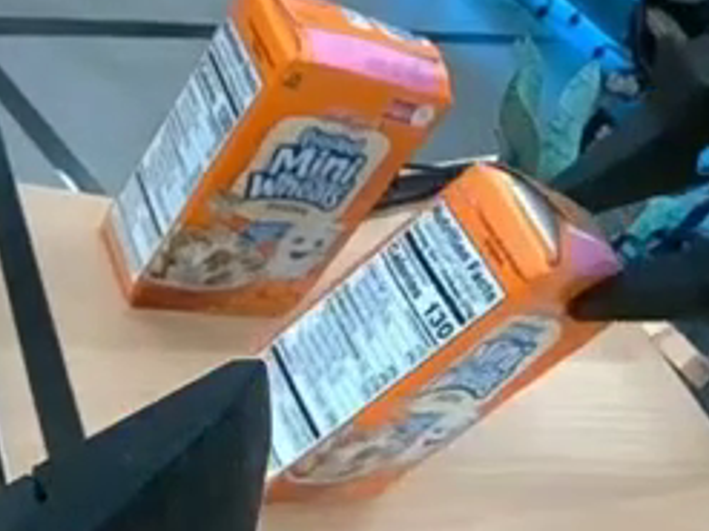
### Find the depth of pixel [199, 342]. Report lengths in millimeters. Just the number.
353

### Say the depth of pixel [460, 328]. Report lengths in millimeters. Just the number.
267

### Of the two, pixel [268, 35] and pixel [53, 523], which is closest to the camera?
pixel [53, 523]

